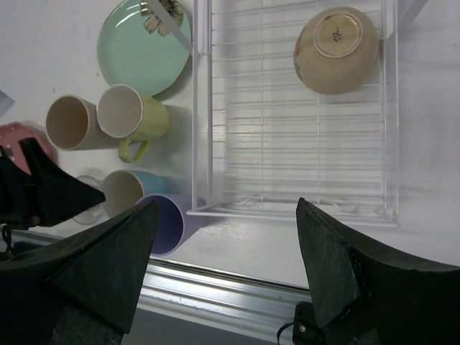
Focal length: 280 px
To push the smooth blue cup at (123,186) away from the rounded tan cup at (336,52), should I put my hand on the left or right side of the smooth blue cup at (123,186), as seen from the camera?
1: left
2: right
2
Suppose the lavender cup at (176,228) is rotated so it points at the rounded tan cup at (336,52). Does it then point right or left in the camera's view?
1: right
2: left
1
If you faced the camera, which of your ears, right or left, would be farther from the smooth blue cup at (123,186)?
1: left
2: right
1
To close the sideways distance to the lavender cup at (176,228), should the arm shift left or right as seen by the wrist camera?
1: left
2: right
1
